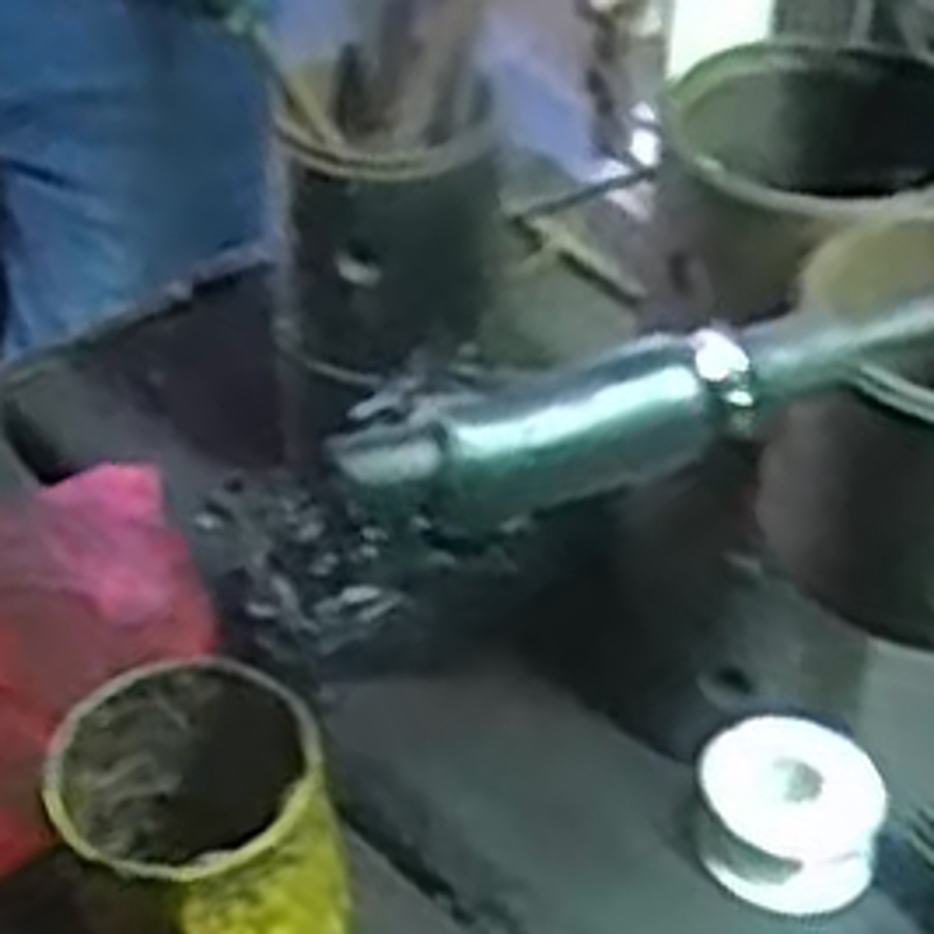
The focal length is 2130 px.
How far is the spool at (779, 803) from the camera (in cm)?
66.4
